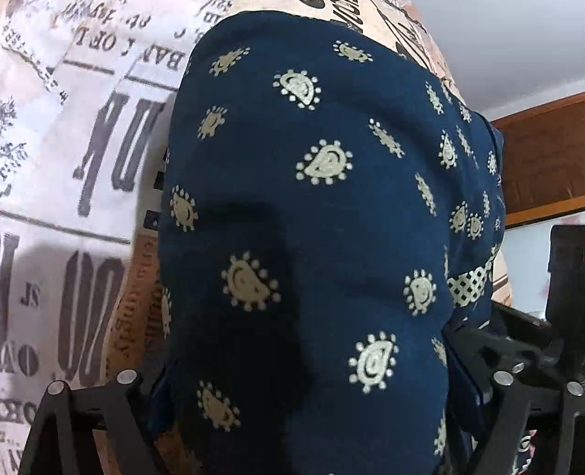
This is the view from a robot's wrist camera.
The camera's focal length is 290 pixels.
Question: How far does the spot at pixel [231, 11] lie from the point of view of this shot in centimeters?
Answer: 11 cm

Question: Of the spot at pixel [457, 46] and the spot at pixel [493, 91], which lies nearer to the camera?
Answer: The spot at pixel [457, 46]

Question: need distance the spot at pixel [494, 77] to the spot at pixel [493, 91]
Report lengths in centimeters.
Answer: 16 cm

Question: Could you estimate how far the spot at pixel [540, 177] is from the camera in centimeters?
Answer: 134 cm

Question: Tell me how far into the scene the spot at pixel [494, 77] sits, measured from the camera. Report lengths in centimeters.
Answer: 136 cm

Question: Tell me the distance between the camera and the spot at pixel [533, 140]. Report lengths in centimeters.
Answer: 141 cm

